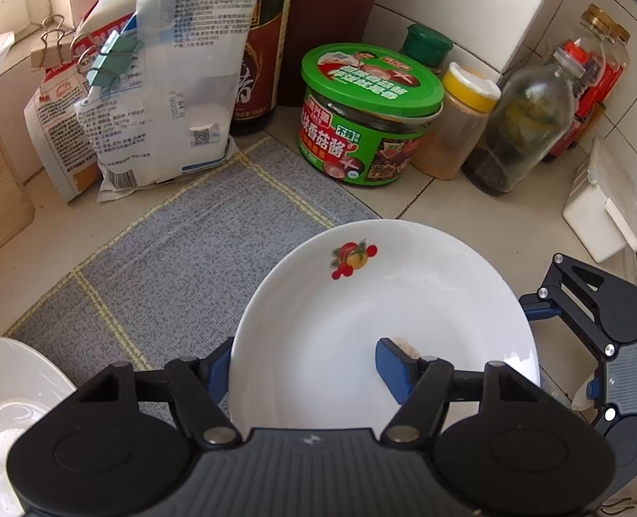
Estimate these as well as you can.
How much further from the lens than the grey checked mat at (181, 257) is the point at (392, 163)? Answer in millimetres. Roughly is fine. 37
Could you estimate how far the green-lidded jar at (369, 127) is from the camera? Answer in millimetres. Roughly is fine. 185
Check if the point at (350, 228) is closer to camera than the point at (530, 236). Yep.
What's the range from the camera to the point at (387, 19)? Answer in millimetres. Roughly is fine. 240
Compared with the point at (228, 194), is the point at (495, 244) farther from the camera? Yep.
does the camera sit more than 500 mm from the point at (530, 59) Nope.
Taking depth into account, what's the distance between the grey checked mat at (181, 257) and the green-lidded jar at (369, 127)? Answer in millimetres. Roughly is fine. 143
